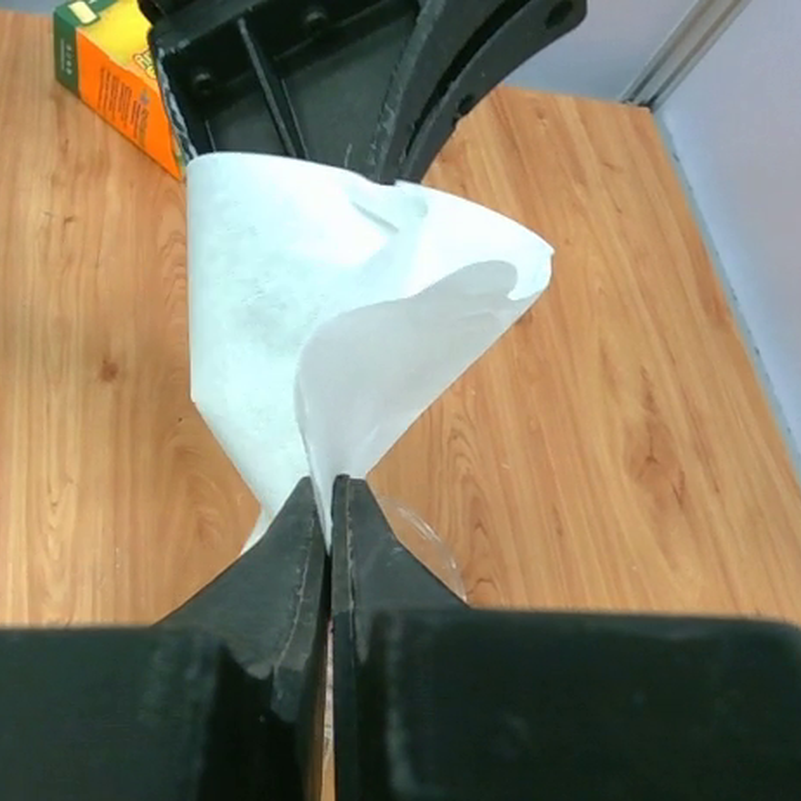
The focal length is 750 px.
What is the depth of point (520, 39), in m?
0.18
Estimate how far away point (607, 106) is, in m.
0.81
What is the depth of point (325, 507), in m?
0.13
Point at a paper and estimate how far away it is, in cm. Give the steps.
Position in the image: (361, 278)
Edge pixels: (191, 350), (490, 345)
Span in pixels = √((490 − 191)² + (350 − 345)²) = 299 px
Physical span ≈ 6.7 cm
Depth = focal length × physical span ÷ span in pixels = 750 × 6.7 ÷ 299 = 16.8 cm
